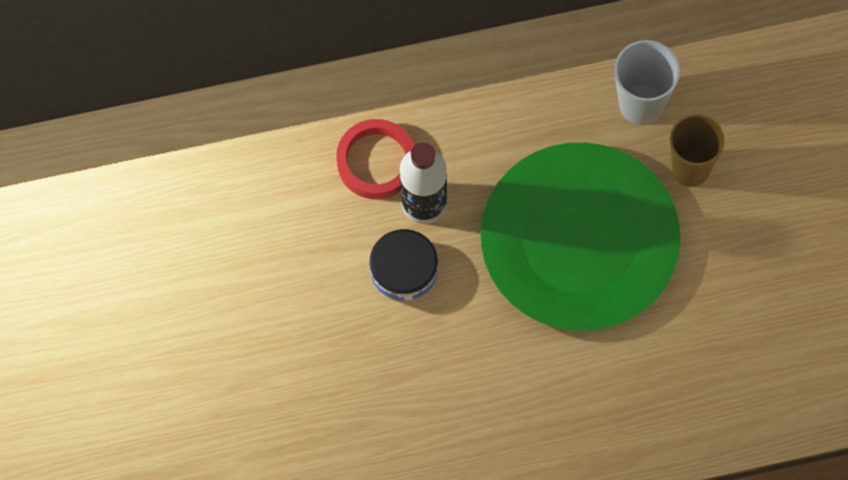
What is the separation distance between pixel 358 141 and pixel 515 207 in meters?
0.218

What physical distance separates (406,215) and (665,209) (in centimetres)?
32.3

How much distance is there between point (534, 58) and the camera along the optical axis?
4530mm

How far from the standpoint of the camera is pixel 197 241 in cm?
371.7

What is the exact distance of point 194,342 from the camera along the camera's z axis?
367.4 centimetres

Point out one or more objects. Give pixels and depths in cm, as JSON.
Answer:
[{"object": "bottle", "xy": [423, 184], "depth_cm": 360.0}, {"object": "plate", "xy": [580, 236], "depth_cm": 371.1}]

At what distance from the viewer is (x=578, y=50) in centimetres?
453.4

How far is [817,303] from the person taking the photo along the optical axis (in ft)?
12.084

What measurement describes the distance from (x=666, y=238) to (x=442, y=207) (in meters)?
0.281

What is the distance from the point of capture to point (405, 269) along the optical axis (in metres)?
3.666

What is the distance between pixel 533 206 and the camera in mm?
3724

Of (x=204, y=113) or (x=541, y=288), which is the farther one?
(x=204, y=113)

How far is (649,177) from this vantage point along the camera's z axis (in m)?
3.724

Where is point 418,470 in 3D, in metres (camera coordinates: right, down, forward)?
(-0.007, 0.280, 3.618)

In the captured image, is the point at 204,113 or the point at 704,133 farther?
the point at 204,113

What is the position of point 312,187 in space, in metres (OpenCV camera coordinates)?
(-0.140, -0.066, 3.739)

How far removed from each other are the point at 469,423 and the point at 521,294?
0.175 metres
